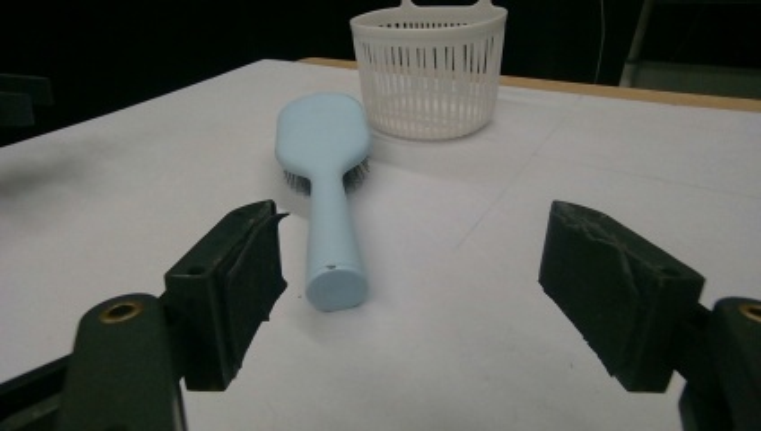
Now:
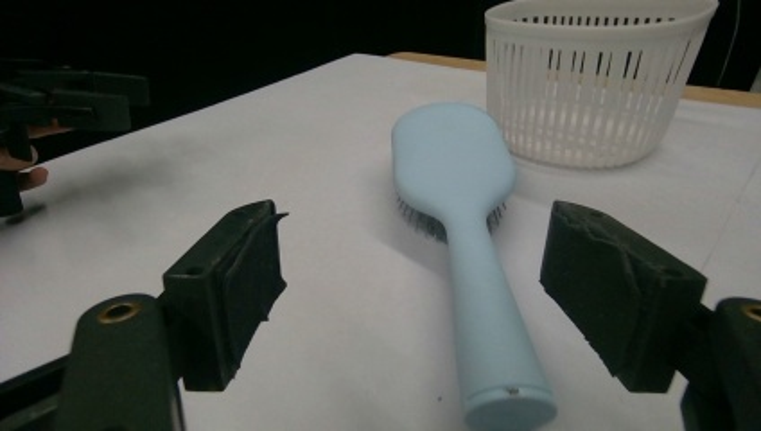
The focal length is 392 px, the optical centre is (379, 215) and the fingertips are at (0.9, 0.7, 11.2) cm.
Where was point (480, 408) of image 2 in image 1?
[313, 282]
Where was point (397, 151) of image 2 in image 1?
[280, 130]
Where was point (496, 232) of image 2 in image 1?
[359, 189]
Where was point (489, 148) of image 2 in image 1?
[351, 123]
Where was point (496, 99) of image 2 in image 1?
[368, 91]
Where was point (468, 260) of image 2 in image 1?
[321, 199]
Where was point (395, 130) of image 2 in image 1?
[281, 114]
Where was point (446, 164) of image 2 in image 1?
[315, 136]
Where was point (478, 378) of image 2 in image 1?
[313, 264]
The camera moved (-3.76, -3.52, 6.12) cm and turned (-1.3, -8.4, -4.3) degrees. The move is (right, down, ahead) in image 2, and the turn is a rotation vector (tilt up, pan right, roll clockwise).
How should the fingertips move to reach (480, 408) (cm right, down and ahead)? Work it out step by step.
Same point in image 1: (313, 282)
Lens distortion: small
Corrected for the turn = (313, 282) rotated by (1.3, 8.4, 4.3) degrees = (367, 269)
Disparity in y = 269 − 408 = -139 px
Pixels from centre = 269 − 215 = 54 px
Depth = (focal length × move down − pixels from centre × move ahead) / disparity = (392 × (-3.52) − 54 × 6.12) / (-139) = (-1379.84 − 330.48) / (-139) = -1710.32 / (-139) = 12.3 cm
Right of the camera = (x − centre x) × depth / focal length = (480 − 379) × 12.3 / 392 = 3.2 cm
Down from the camera = (y − centre y) × depth / focal length = (408 − 215) × 12.3 / 392 = 6.1 cm
Offset = (right, down, depth) − fingertips = (3.2, 6.1, 12.3) − (0.9, 0.7, 11.2) = (2.3, 5.4, 1.1) cm
Is that point where the fingertips would close? no
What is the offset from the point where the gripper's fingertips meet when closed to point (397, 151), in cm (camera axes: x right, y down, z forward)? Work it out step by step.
Same point in image 1: (280, 130)
Lens distortion: small
Corrected for the turn = (280, 130) rotated by (1.3, 8.4, 4.3) degrees = (346, 118)
Disparity in x = 346 − 397 = -51 px
Pixels from centre = 346 − 379 = -33 px
Depth = (focal length × move right − pixels from centre × move ahead) / disparity = (392 × (-3.76) − (-33) × 6.12) / (-51) = (-1473.92 − (-201.96)) / (-51) = -1271.96 / (-51) = 24.9 cm
Right of the camera = (x − centre x) × depth / focal length = (397 − 379) × 24.9 / 392 = 1.1 cm
Down from the camera = (y − centre y) × depth / focal length = (151 − 215) × 24.9 / 392 = -4.1 cm
Offset = (right, down, depth) − fingertips = (1.1, -4.1, 24.9) − (0.9, 0.7, 11.2) = (0.2, -4.8, 13.7) cm
Is that point where the fingertips would close? no
